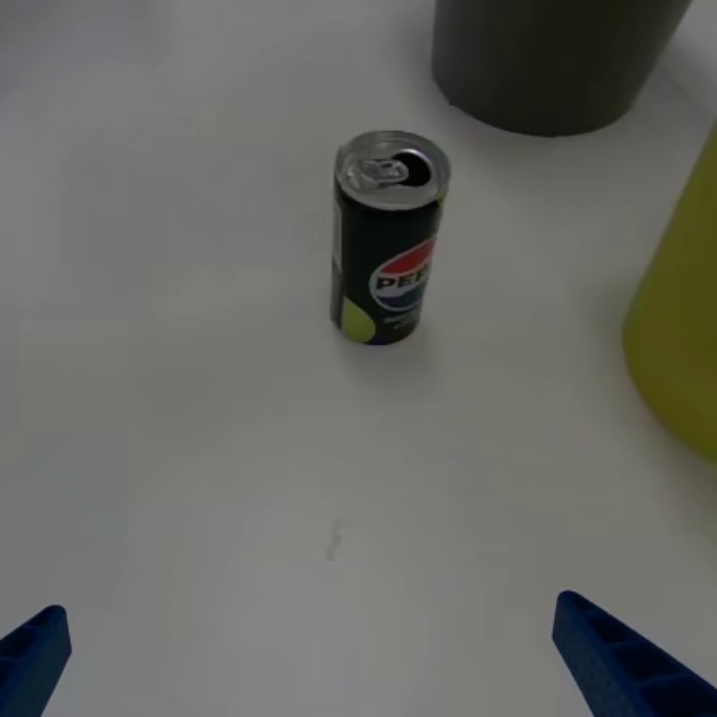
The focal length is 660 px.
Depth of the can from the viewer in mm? 284
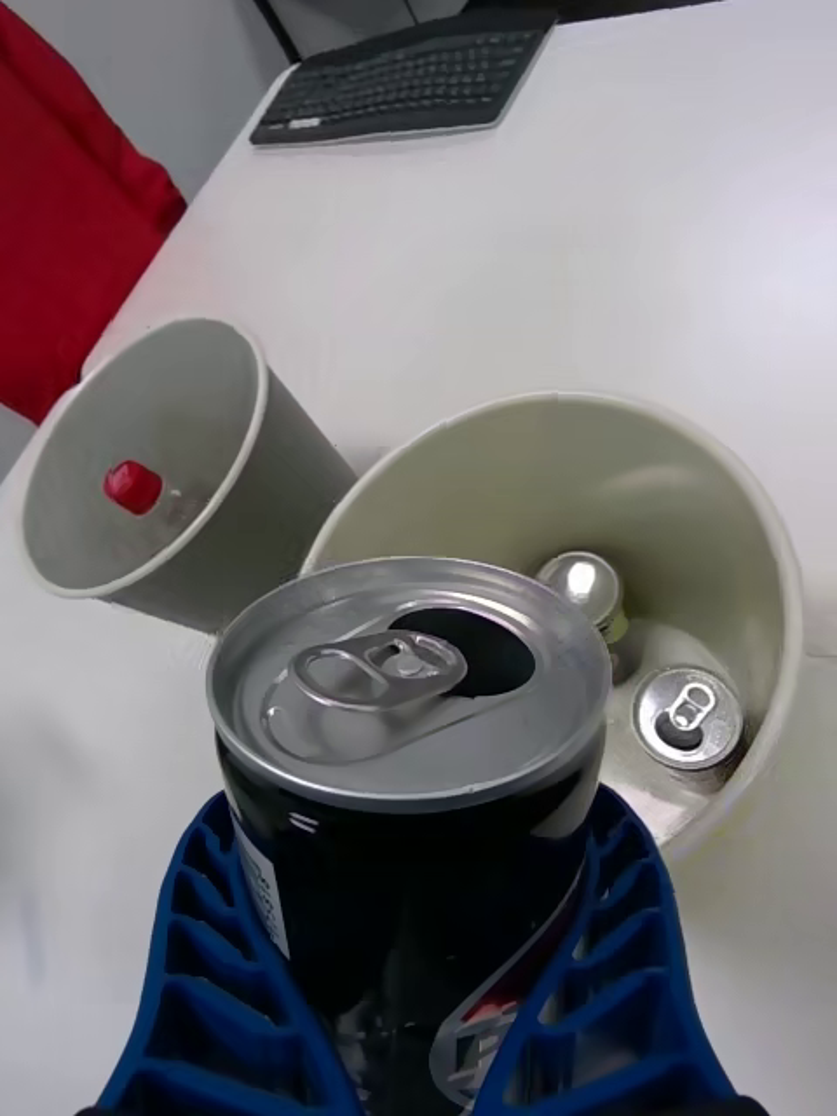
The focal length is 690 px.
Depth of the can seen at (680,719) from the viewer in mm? 350
